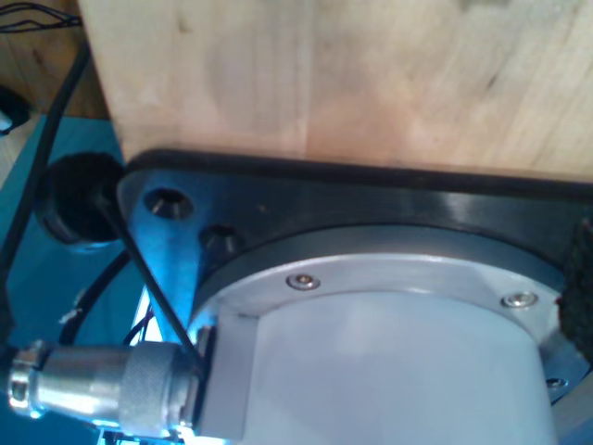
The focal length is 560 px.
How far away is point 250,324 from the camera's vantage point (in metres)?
0.150

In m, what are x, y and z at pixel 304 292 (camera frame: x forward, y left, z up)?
(0.143, -0.003, -0.017)

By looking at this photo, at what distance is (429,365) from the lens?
12.6 cm

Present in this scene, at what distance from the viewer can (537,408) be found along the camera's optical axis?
13.5 centimetres

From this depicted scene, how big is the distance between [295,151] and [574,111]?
0.192ft

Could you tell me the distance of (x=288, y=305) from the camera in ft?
0.474

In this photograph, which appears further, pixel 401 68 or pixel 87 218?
pixel 87 218

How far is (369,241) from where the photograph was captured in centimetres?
12.9

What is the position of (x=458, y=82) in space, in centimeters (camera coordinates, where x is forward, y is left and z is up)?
(11.2, -3.2, 2.8)

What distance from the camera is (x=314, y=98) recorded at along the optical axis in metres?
0.117

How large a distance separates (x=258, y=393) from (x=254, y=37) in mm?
80

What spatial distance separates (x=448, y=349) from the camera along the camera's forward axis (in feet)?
0.425

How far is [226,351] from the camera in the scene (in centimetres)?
14.7

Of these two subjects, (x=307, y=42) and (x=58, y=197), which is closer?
(x=307, y=42)

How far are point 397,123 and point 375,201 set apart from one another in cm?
1.9

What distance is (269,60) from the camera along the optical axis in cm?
11.1

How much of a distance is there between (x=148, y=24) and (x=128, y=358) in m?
0.089

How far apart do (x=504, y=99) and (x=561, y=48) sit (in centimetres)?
1.4

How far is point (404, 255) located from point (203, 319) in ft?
0.198

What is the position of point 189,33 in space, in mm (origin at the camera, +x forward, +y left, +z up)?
(108, 20, 36)

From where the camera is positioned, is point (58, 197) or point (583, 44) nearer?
point (583, 44)
